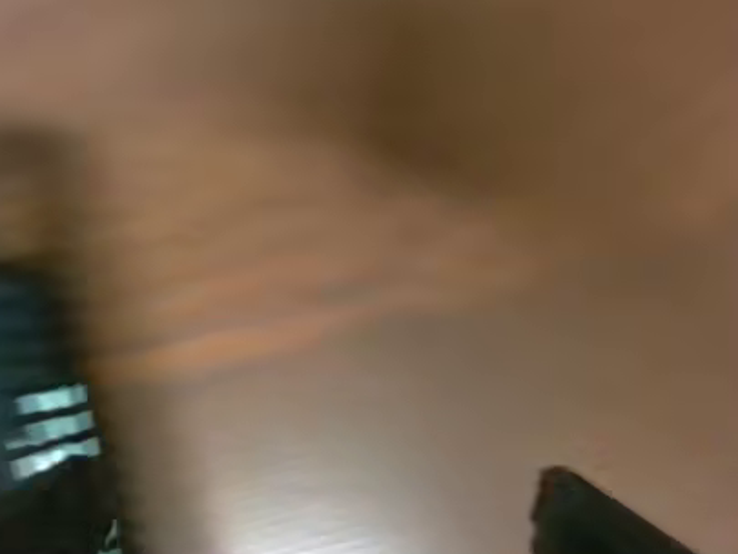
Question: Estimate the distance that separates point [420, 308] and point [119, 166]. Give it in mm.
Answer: 164 mm

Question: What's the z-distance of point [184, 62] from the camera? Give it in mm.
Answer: 290 mm

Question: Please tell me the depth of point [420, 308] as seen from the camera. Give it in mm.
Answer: 275 mm

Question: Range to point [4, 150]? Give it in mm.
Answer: 290 mm

